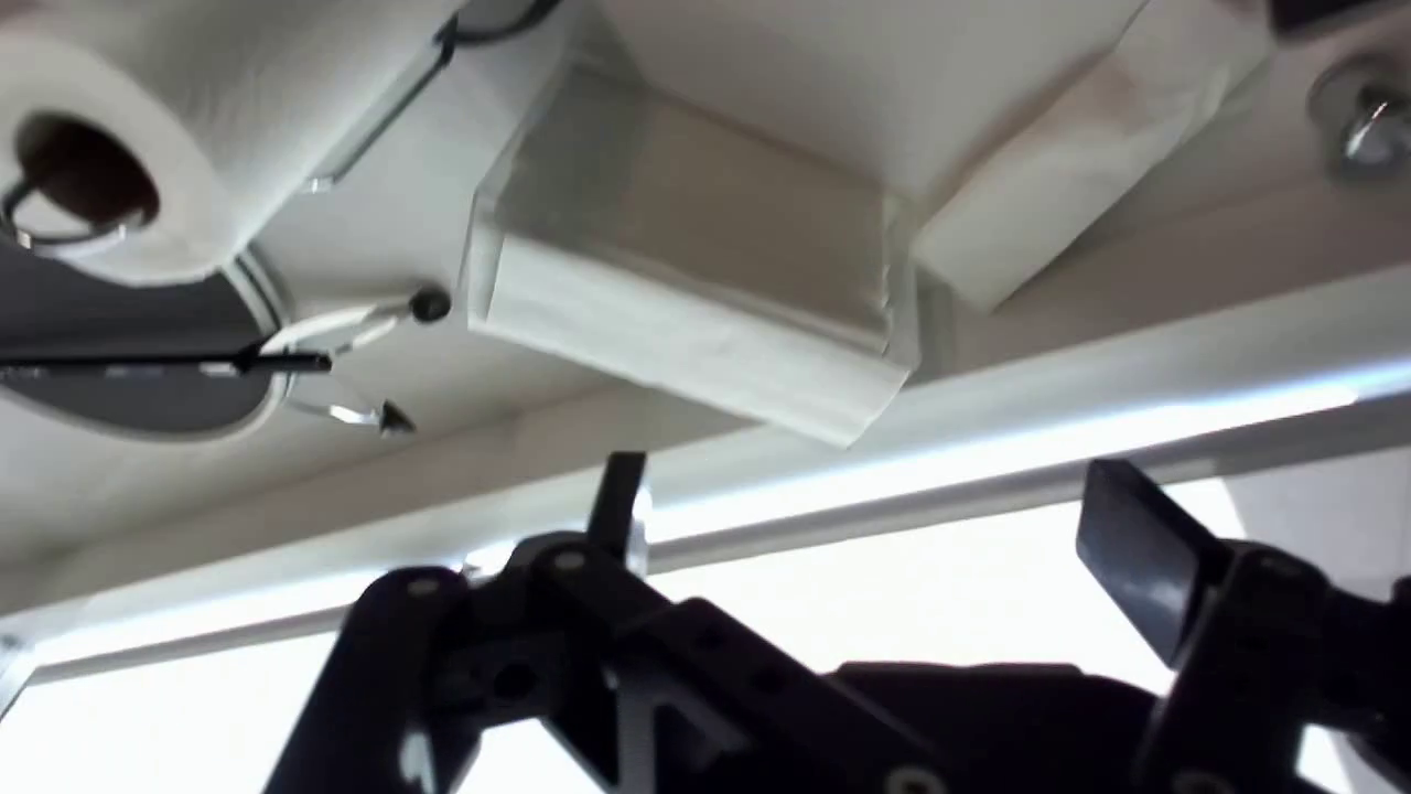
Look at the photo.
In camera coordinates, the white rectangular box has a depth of 48 cm.
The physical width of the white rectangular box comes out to 26 cm.
